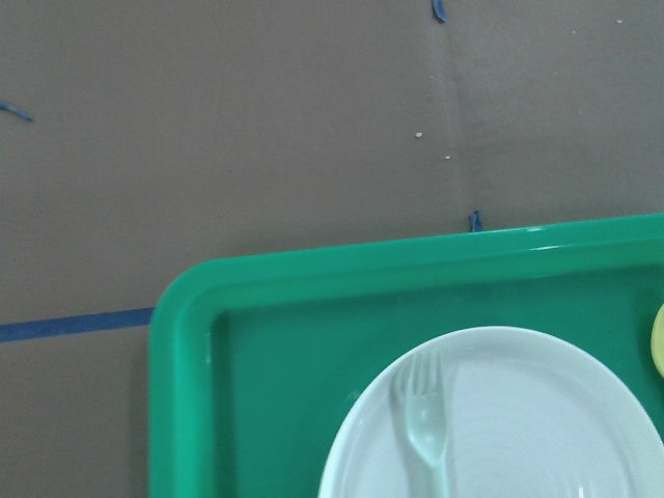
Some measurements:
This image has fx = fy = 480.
I want the one farther from the camera, the surface at (x=172, y=466) or the surface at (x=562, y=72).

The surface at (x=562, y=72)

I want the one farther from the camera, the surface at (x=654, y=51) or the surface at (x=111, y=358).

The surface at (x=654, y=51)

I want the one farther from the camera, the surface at (x=248, y=79) or the surface at (x=407, y=388).

The surface at (x=248, y=79)

